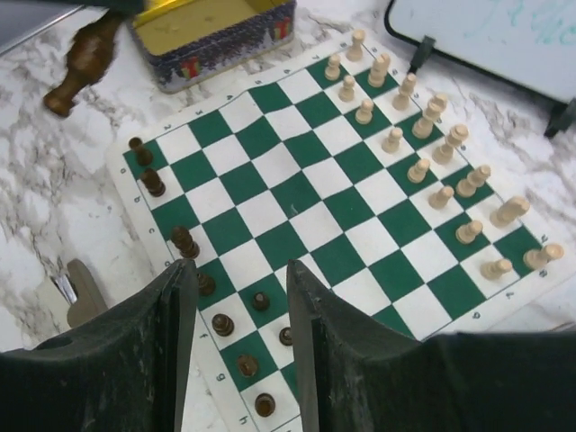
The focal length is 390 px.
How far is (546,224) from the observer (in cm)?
37.8

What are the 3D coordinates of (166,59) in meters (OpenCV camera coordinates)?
(-0.122, -0.155, 0.380)

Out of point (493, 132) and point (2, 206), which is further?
point (493, 132)

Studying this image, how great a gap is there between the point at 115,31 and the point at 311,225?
25.1 centimetres

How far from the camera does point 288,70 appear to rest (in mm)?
437

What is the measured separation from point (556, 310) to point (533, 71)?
22.5 centimetres

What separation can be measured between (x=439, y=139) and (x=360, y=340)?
376mm

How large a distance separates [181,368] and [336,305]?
0.168ft

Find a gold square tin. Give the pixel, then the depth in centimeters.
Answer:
(226, 46), 40.6 centimeters

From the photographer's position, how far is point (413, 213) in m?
0.377

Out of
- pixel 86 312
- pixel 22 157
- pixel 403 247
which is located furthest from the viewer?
pixel 22 157

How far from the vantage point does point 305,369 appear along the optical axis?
0.092 meters

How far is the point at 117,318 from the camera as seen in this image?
3.36 inches

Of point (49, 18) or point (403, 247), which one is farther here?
point (49, 18)

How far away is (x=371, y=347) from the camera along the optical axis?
0.227ft

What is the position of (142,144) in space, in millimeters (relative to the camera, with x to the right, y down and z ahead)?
(-140, -69, 366)

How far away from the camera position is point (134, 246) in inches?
14.09

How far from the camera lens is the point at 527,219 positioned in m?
0.378
